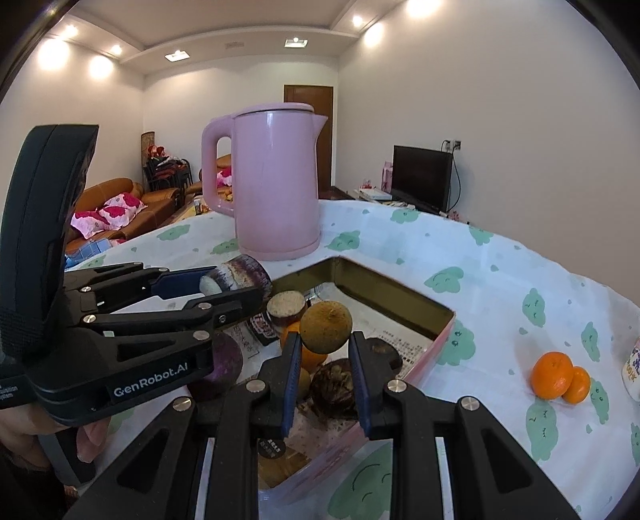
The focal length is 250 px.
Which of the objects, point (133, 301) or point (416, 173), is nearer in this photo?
point (133, 301)

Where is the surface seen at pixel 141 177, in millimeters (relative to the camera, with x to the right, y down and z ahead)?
(-3010, -1615, 3030)

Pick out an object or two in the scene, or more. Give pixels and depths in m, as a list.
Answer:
- round brownish-green fruit (326, 326): 0.112 m
- tin (444, 332): 0.163 m

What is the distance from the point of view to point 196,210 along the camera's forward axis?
1.68 meters

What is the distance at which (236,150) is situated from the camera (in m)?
0.31

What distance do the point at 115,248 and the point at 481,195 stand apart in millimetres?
1792

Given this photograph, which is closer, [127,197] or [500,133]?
[500,133]

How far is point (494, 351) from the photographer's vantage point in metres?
0.20

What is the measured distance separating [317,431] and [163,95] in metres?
4.93

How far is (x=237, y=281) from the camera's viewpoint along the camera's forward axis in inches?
5.95

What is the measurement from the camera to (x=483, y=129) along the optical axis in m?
1.14

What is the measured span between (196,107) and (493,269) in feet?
15.06

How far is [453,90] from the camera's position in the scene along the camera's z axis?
1258 mm

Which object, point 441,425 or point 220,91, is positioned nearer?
point 441,425

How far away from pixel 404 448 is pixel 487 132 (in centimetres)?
176.9

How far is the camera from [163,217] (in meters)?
2.36

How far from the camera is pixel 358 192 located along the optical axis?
2355mm

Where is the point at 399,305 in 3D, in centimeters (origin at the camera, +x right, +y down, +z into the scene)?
(7.6, 3.1, 23.6)
